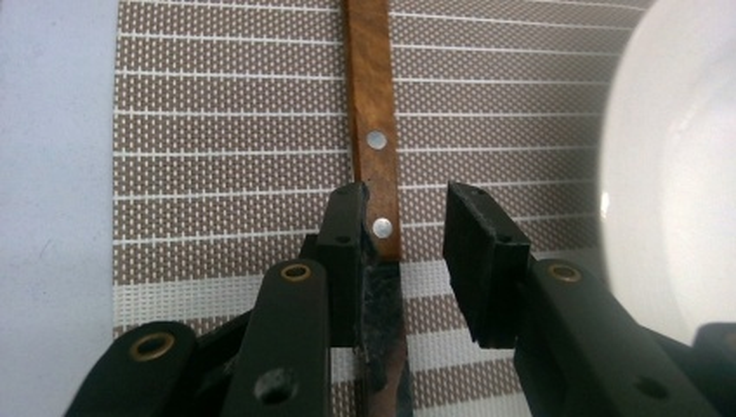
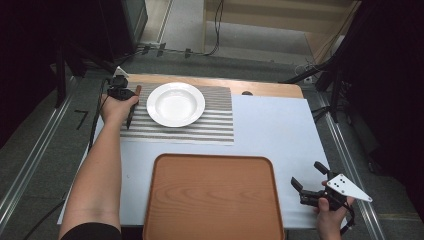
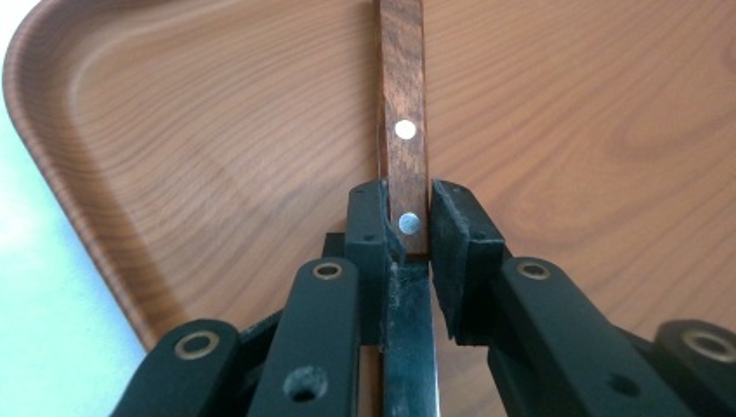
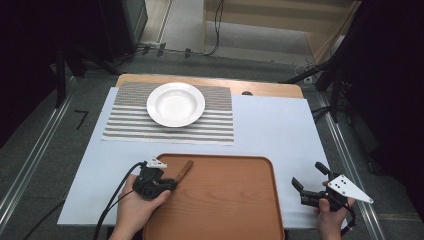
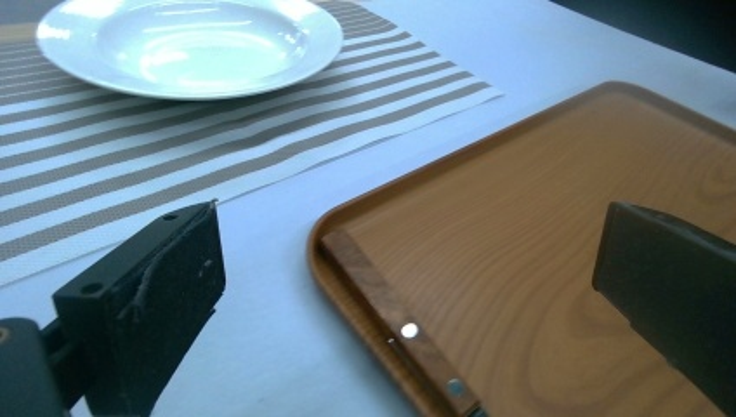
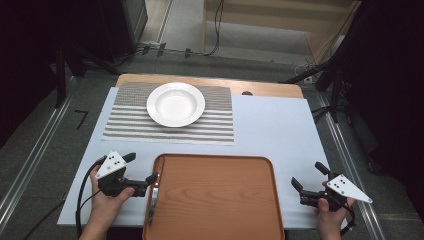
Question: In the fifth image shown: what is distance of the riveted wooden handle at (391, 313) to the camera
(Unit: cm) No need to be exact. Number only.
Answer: 16

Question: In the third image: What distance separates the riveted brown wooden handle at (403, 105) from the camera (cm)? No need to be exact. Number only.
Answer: 10

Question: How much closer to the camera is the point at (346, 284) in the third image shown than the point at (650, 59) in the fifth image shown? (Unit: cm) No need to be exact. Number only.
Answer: 39

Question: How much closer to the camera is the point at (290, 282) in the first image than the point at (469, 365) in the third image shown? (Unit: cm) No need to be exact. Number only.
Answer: 5

